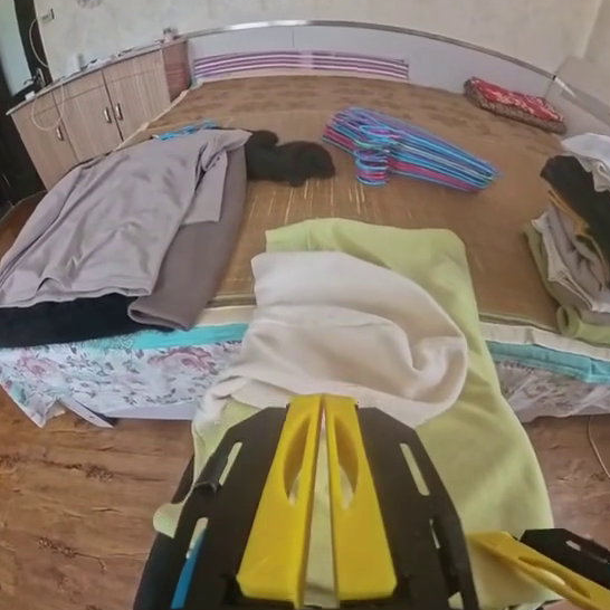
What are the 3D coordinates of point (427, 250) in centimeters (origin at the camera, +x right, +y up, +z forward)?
(20.5, 10.0, 52.3)

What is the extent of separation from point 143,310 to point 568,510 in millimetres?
1347

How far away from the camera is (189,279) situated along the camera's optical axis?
0.496 m

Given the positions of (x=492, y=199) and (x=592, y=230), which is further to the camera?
(x=492, y=199)

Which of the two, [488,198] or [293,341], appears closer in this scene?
[293,341]

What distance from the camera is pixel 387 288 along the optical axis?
39.8 centimetres

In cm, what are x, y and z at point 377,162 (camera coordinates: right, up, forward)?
(15.9, 34.0, 71.3)

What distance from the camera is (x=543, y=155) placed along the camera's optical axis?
118.1cm

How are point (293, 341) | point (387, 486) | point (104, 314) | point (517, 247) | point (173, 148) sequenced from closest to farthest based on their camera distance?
point (387, 486)
point (293, 341)
point (104, 314)
point (517, 247)
point (173, 148)

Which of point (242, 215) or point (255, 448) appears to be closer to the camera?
point (255, 448)

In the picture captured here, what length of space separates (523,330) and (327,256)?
36.0cm

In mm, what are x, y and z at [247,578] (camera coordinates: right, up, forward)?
(-14, -56, 49)

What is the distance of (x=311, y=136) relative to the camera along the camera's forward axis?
0.986 m

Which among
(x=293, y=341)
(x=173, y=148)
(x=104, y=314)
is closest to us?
(x=293, y=341)

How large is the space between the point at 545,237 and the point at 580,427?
0.851 meters

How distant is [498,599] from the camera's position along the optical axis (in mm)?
130

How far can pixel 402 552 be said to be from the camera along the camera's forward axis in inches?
2.06

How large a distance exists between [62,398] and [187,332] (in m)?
0.517

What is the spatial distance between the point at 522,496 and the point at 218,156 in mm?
811

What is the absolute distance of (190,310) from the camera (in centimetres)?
46.5

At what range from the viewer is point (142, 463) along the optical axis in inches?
33.90

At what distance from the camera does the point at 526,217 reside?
74.2 centimetres

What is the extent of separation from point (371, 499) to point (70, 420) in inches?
52.43
